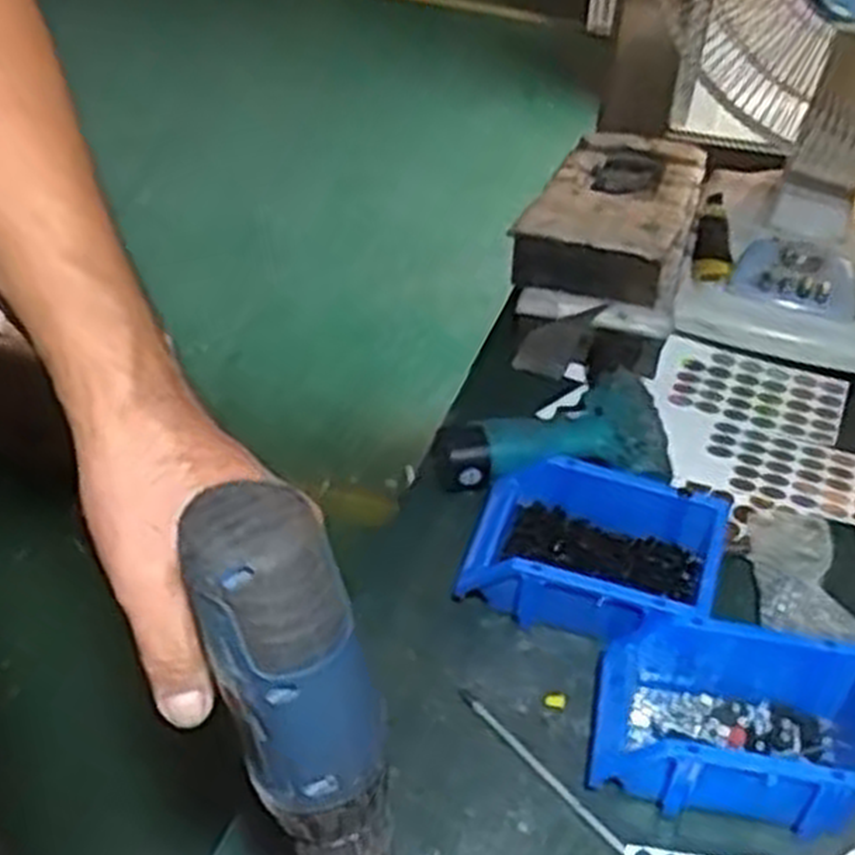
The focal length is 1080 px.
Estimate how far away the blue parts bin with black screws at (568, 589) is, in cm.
82.1
